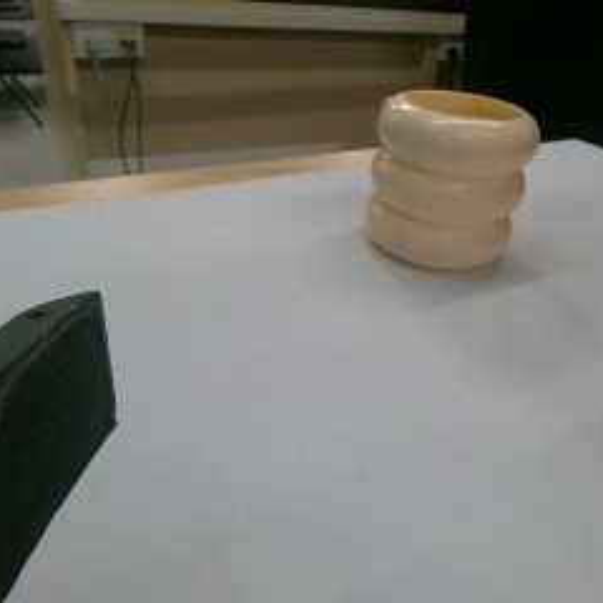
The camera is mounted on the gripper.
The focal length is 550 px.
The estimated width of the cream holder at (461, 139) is 10 cm.
